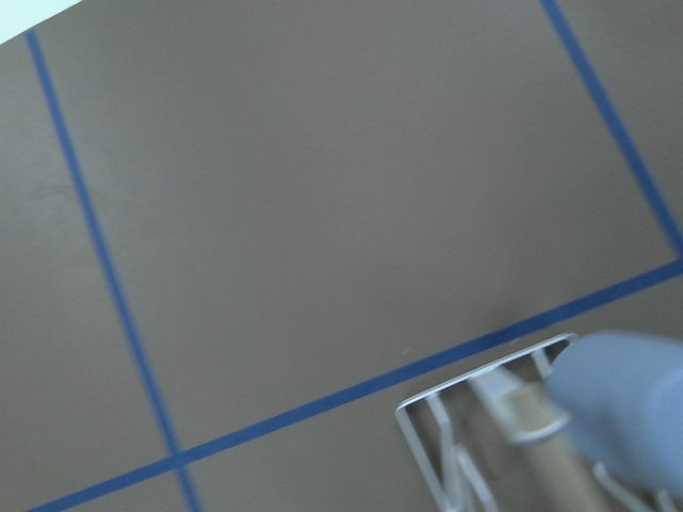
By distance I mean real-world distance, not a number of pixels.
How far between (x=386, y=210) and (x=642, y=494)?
0.255m

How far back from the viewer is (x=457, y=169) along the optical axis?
1.198 ft

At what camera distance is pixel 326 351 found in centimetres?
37.0

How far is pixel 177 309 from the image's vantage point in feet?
1.291

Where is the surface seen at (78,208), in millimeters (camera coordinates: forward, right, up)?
(417, -222, 42)

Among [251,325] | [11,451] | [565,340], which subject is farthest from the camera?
[11,451]

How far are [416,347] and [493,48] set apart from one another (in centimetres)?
22.8

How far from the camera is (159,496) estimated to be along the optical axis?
1.259 feet

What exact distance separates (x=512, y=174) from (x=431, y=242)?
7.6 cm

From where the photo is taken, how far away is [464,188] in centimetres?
36.3

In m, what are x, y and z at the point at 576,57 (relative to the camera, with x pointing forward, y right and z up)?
(0.357, 0.170, 0.146)

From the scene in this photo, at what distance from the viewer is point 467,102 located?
368 mm

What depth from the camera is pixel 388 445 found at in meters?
0.356

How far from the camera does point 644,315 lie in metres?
0.335

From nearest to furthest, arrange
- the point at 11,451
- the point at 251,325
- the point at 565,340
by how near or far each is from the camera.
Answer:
1. the point at 565,340
2. the point at 251,325
3. the point at 11,451

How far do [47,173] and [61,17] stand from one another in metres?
0.141

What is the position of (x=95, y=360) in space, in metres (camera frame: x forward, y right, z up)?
(0.402, -0.200, -0.083)

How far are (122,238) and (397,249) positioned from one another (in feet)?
0.740

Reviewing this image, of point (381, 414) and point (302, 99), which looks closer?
point (381, 414)

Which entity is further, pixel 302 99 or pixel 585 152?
pixel 302 99

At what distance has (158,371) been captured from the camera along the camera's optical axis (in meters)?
0.392

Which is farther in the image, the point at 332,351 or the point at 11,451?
the point at 11,451

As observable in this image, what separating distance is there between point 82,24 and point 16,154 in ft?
0.419
